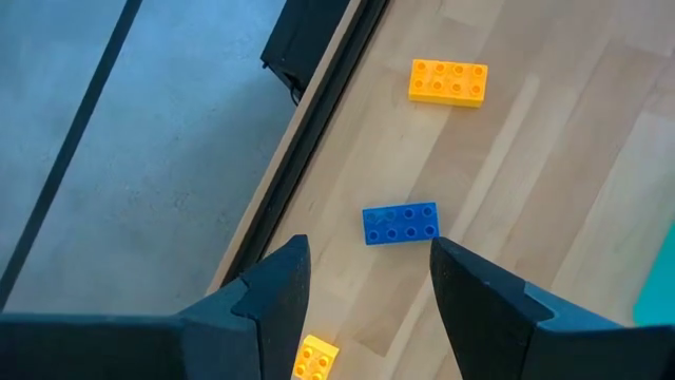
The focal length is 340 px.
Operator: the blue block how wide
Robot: approx. 3.3 cm
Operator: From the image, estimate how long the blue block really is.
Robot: approx. 6.4 cm
